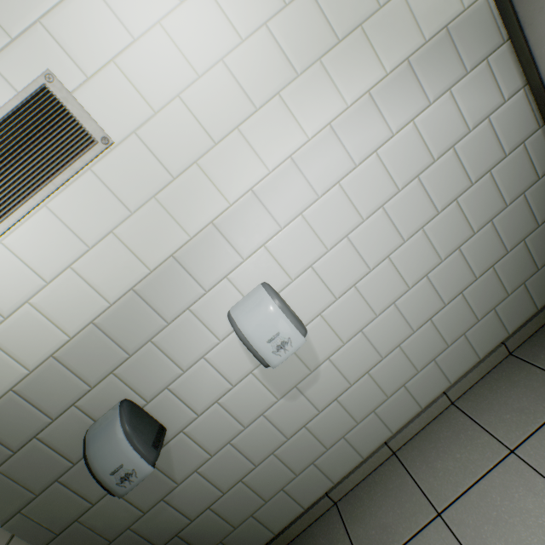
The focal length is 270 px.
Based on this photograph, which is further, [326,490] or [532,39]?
[326,490]

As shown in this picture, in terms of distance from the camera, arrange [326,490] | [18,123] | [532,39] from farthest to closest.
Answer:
[326,490]
[532,39]
[18,123]

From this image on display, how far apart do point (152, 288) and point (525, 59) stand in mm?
2162

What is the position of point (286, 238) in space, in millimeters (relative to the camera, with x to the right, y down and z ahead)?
(72, -177, 1401)

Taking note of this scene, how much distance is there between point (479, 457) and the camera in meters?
1.48

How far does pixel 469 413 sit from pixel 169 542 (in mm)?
1980

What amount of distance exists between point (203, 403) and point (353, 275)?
1.09 metres

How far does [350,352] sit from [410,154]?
3.73 feet

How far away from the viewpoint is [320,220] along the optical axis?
4.65 ft

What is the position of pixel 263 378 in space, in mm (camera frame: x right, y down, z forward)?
(-50, 596, 1532)

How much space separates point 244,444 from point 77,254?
4.44 ft

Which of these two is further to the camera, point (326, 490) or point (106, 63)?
point (326, 490)

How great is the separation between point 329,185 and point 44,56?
1.31 metres

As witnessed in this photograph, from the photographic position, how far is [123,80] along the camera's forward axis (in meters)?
1.15

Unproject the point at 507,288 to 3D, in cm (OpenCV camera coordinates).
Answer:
(147, 10, 171)

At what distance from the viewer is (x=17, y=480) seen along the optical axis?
1.40 m

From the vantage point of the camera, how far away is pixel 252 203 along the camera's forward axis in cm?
134

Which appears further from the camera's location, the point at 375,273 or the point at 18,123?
the point at 375,273

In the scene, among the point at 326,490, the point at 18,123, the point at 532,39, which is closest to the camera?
the point at 18,123

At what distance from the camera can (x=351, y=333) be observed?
1575 mm

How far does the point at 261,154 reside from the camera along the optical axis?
130 cm

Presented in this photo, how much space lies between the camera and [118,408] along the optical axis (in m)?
1.36

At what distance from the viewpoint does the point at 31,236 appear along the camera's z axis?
1199 mm
